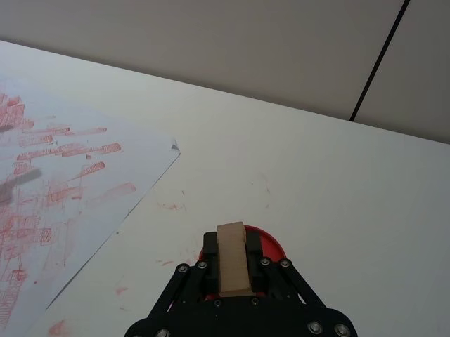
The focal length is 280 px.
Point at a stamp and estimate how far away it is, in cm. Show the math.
Pixel: (231, 262)
Edges: (218, 260), (246, 258)
Apparent size = sqrt((246 - 218)^2 + (260 - 258)^2) = 28 px
Physical size: about 1.5 cm
Depth = focal length * physical size / apparent size = 280 * 1.5 / 28 = 15.0 cm
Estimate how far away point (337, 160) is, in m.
0.273
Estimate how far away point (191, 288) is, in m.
0.130
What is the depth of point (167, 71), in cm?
39.2
